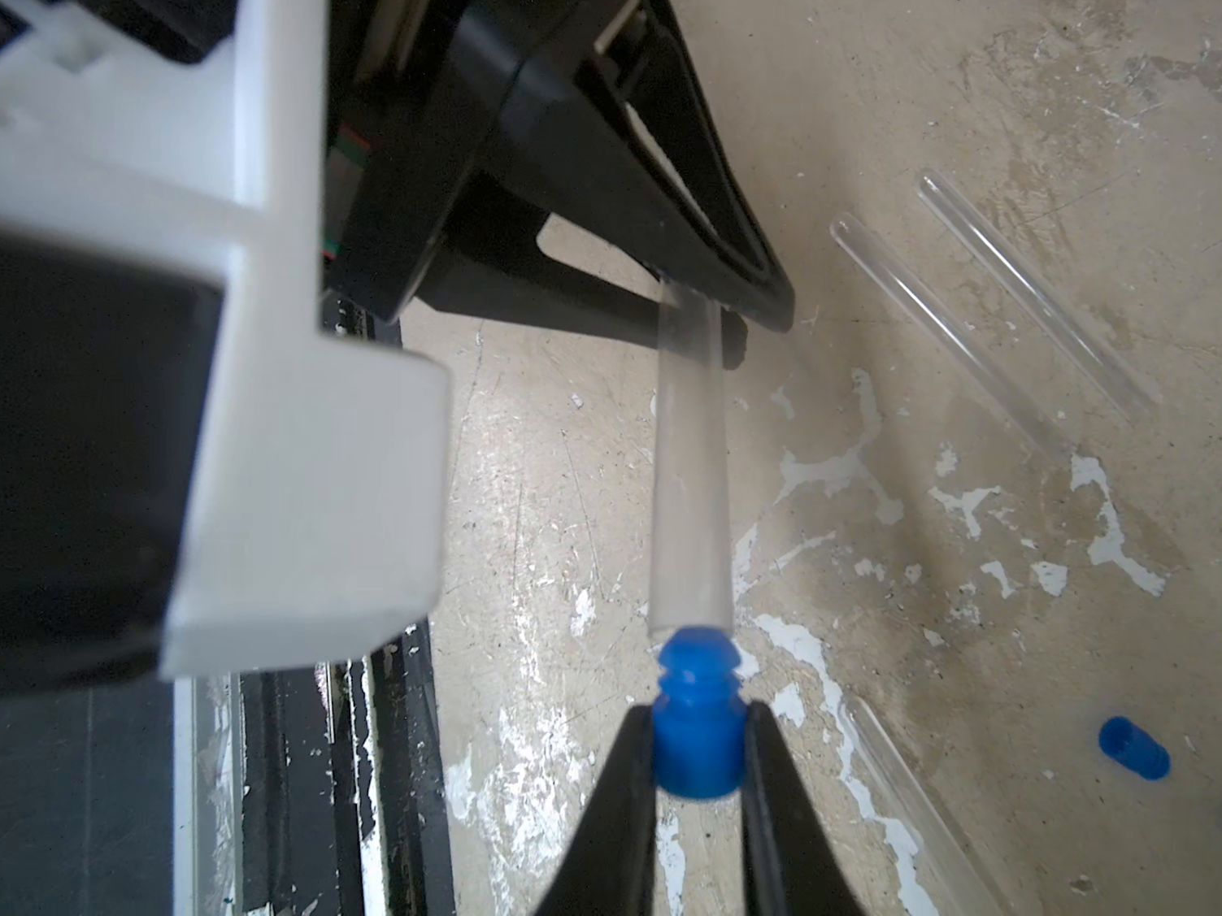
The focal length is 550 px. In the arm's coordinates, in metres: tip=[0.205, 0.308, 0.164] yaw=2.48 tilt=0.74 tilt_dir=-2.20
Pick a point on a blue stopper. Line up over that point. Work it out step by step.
Blue stopper: pixel (696, 735)
Where the gripper would land: (695, 738)
Error right in the image ≈ 0.000 m
Error up in the image ≈ 0.003 m
Image right, in the arm's axes = (cos(yaw), sin(yaw)) = (cos(2.48), sin(2.48)) = (-0.789, 0.614)
Image up, in the arm's axes = (-sin(yaw), cos(yaw)) = (-0.614, -0.789)
Move = error right * image right + error up * image up = 0.000 * (-0.789, 0.614) + 0.003 * (-0.614, -0.789) = (-0.002, -0.002) m
New position = tip + move = (0.205, 0.308) + (-0.002, -0.002) = (0.203, 0.306) m
Distance to move = sqrt((-0.002)^2 + (-0.002)^2) = 0.003 m
Lined up to begin with (within 0.02 m)? 0.003 < 0.02, so yes
